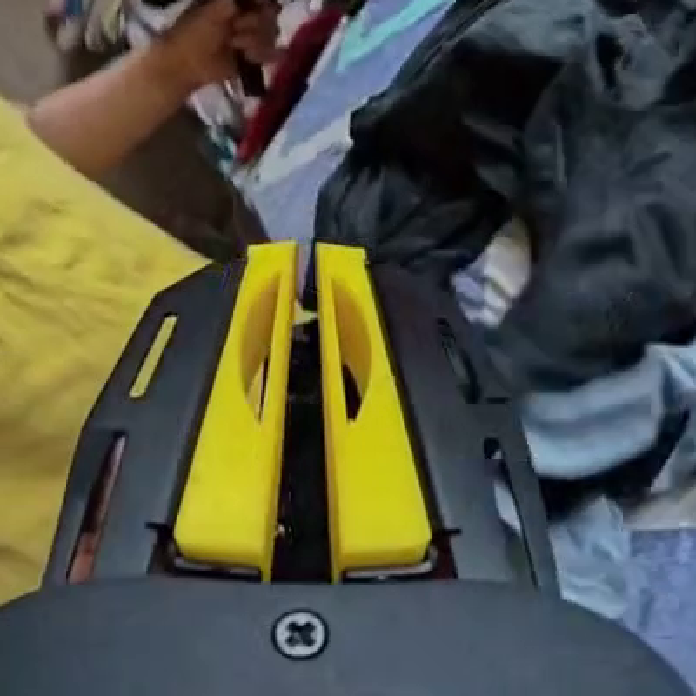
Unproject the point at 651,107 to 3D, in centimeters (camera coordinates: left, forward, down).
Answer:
(-20.2, 25.7, -14.4)

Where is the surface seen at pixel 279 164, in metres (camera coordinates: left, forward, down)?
(0.115, 0.776, -0.307)

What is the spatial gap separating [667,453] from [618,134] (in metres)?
0.200

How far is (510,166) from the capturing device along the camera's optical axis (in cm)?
37.7

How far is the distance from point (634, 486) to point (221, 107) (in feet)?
3.186

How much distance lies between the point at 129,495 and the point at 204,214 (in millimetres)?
2467

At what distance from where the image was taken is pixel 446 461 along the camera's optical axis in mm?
75

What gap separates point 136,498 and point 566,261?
0.280 metres

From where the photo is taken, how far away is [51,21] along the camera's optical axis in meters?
1.459

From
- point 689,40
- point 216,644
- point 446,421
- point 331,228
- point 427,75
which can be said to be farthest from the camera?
point 331,228

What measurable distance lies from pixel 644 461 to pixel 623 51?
0.273 metres

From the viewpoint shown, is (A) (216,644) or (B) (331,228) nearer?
(A) (216,644)

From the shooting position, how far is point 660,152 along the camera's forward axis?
25.3 centimetres

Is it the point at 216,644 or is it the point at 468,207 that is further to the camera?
the point at 468,207

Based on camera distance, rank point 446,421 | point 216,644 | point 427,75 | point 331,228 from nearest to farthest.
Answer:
point 216,644 < point 446,421 < point 427,75 < point 331,228

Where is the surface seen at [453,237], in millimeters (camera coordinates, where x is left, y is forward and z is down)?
(-93, 417, -94)

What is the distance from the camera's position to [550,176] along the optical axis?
1.043ft

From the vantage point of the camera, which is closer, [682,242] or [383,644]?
[383,644]

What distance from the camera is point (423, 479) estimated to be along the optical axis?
2.95 inches

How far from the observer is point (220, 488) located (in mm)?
70

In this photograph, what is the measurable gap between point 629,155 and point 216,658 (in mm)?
328

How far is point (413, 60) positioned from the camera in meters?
0.478

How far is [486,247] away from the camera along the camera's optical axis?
40.1 centimetres
